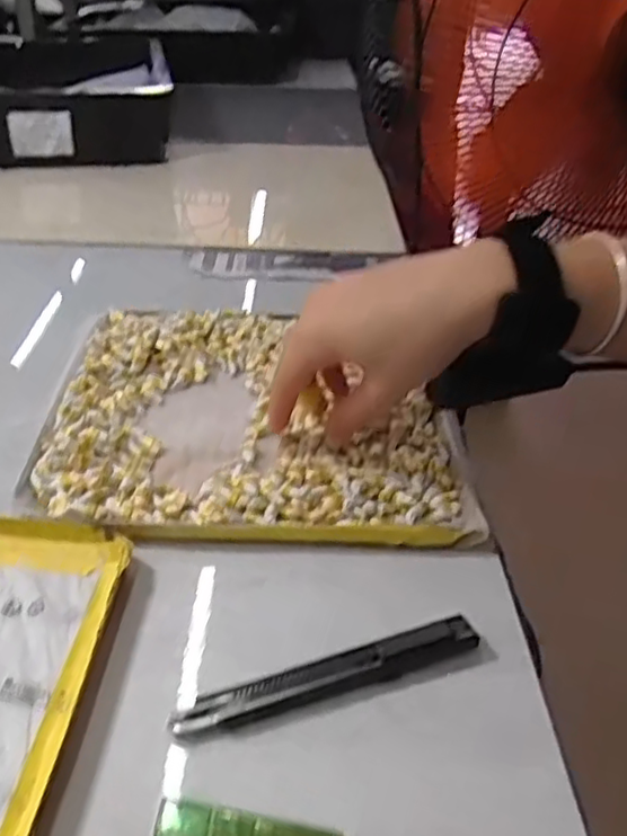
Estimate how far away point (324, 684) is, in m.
0.294
